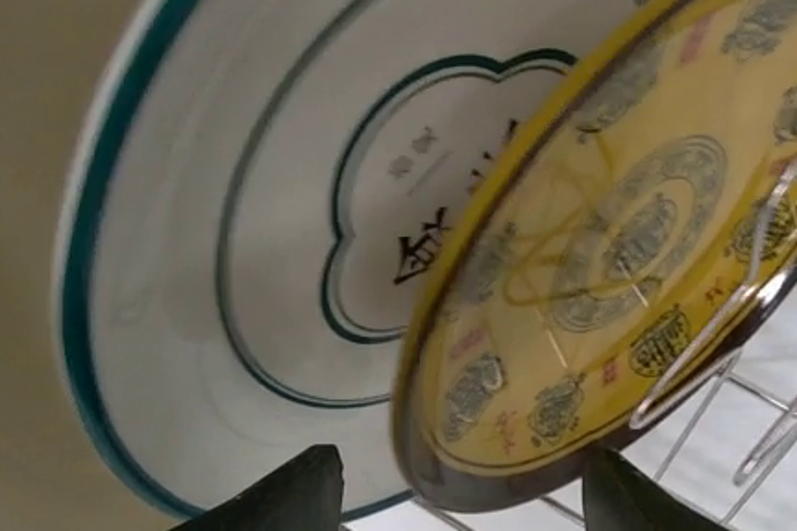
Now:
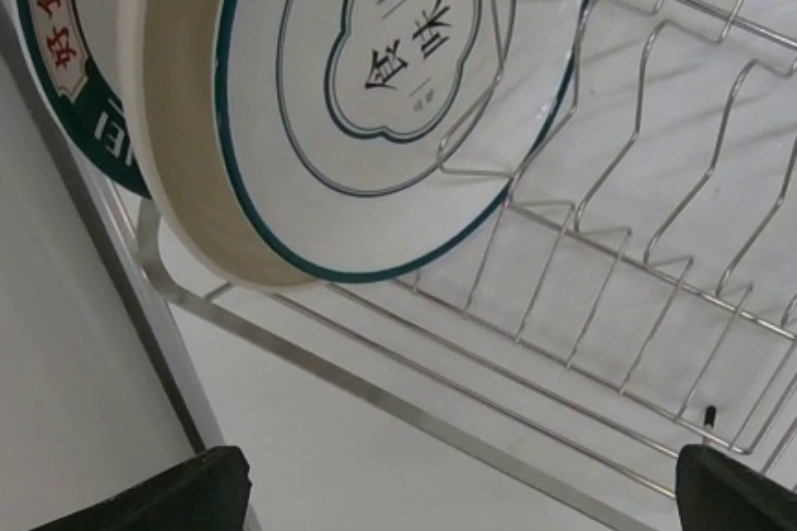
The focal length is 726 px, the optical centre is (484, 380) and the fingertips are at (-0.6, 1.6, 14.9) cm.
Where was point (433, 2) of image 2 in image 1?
[499, 134]
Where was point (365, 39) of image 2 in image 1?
[382, 232]
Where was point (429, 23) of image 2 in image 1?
[498, 163]
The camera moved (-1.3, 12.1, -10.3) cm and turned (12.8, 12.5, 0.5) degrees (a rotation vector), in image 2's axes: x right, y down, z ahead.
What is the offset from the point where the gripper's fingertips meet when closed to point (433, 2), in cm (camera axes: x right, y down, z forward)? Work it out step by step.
In image 1: (499, 134)
Lens distortion: small
With the camera's turn undone = (499, 134) rotated by (-12.8, -12.5, -0.5) degrees = (340, 303)
Disparity in y = 303 - 2 = 301 px
Pixels from centre = 303 - 380 = -77 px
Depth = (focal length * move down - pixels from centre * move ahead) / disparity = (726 * 12.1 - (-77) * (-10.3)) / 301 = (8784.6 - 793.1) / 301 = 7991.5 / 301 = 26.5 cm
Right of the camera = (x - centre x) * depth / focal length = (433 - 484) * 26.5 / 726 = -1.9 cm
Down from the camera = (y - centre y) * depth / focal length = (2 - 380) * 26.5 / 726 = -13.8 cm
Offset = (right, down, depth) - fingertips = (-1.9, -13.8, 26.5) - (-0.6, 1.6, 14.9) = (-1.3, -15.4, 11.6) cm
Is that point where the fingertips would close? no
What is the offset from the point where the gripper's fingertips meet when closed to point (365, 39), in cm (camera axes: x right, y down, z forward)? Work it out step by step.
In image 1: (382, 232)
Lens distortion: small
With the camera's turn undone = (382, 232) rotated by (-12.8, -12.5, -0.5) degrees = (215, 395)
Disparity in y = 395 - 39 = 356 px
Pixels from centre = 395 - 380 = 15 px
Depth = (focal length * move down - pixels from centre * move ahead) / disparity = (726 * 12.1 - 15 * (-10.3)) / 356 = (8784.6 - (-154.5)) / 356 = 8939.1 / 356 = 25.1 cm
Right of the camera = (x - centre x) * depth / focal length = (365 - 484) * 25.1 / 726 = -4.1 cm
Down from the camera = (y - centre y) * depth / focal length = (39 - 380) * 25.1 / 726 = -11.8 cm
Offset = (right, down, depth) - fingertips = (-4.1, -11.8, 25.1) - (-0.6, 1.6, 14.9) = (-3.5, -13.4, 10.2) cm
Is that point where the fingertips would close? no
